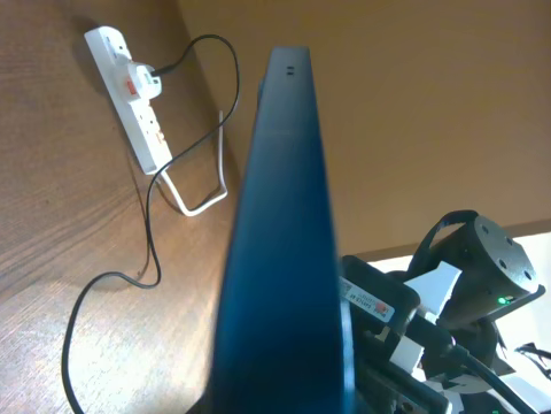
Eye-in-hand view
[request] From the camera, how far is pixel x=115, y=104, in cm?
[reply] 53.3
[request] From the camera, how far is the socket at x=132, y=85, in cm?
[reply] 50.4
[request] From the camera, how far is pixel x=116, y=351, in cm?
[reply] 42.7
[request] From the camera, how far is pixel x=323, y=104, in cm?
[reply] 85.0
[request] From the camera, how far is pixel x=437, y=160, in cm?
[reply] 84.3
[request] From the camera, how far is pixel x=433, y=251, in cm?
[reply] 24.8
